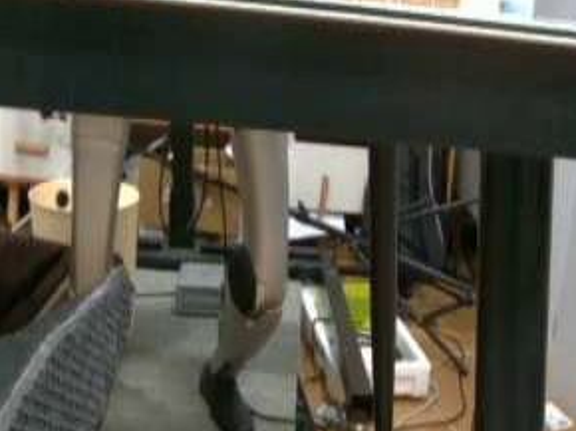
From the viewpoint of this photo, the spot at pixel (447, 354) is 1.889 metres away.
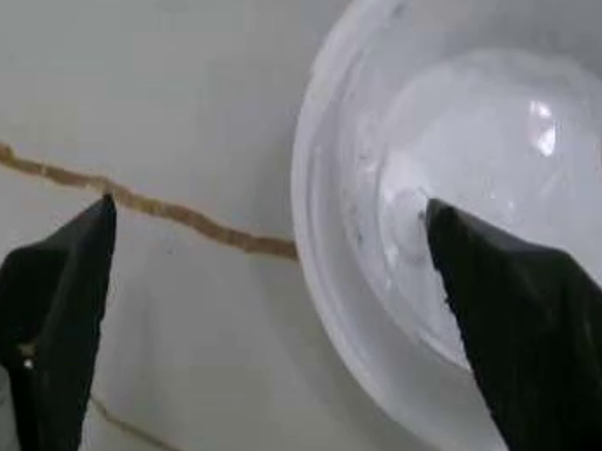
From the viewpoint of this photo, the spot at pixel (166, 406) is 0.118 metres away.
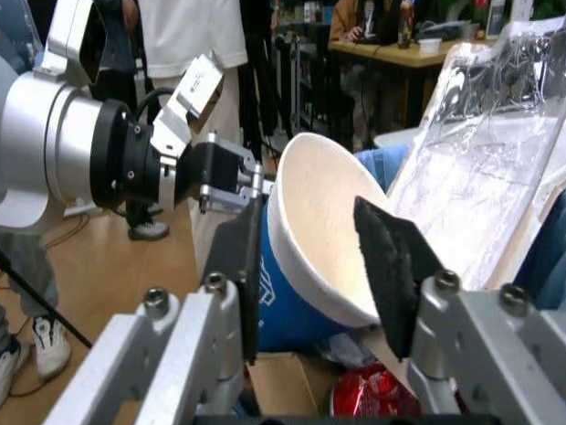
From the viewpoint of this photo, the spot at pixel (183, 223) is 1.936 metres away.
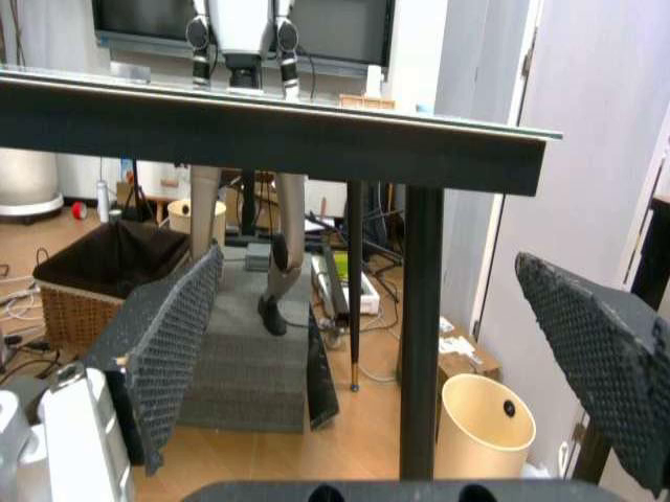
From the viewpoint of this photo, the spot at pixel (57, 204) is 2.325 metres away.
